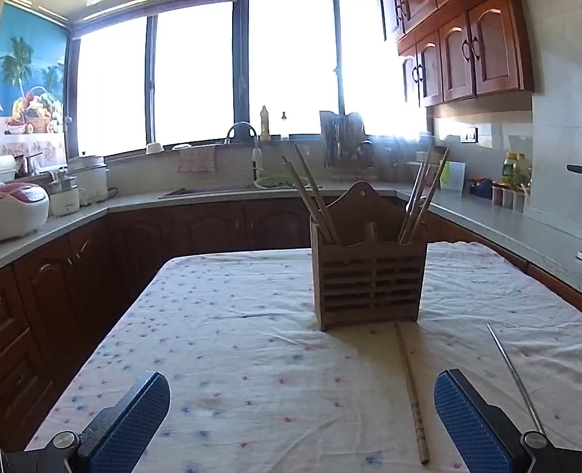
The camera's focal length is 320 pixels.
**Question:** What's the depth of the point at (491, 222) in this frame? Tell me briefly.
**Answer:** The point at (491, 222) sits about 0.81 m away.

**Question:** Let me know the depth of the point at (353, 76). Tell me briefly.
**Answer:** The camera is 2.03 m from the point at (353, 76).

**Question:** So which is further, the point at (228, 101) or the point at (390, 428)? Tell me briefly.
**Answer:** The point at (228, 101) is the farther one.

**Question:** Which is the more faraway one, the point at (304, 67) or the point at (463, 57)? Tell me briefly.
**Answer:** The point at (304, 67).

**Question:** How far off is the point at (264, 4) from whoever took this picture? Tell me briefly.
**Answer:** Close to 1.88 m.

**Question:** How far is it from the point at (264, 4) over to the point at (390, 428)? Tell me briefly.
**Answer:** It comes to 2.49 m.

